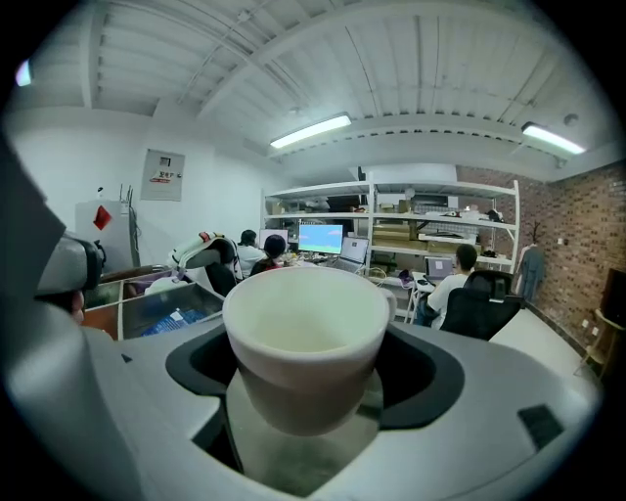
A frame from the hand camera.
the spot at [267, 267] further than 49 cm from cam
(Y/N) Y
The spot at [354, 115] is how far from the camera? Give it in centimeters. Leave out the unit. 163.7
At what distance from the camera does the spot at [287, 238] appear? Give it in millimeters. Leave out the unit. 2188
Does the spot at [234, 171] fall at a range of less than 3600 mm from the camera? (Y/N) Y
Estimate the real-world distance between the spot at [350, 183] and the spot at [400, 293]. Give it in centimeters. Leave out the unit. 184.4
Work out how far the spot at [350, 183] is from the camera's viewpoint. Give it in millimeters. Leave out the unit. 1845
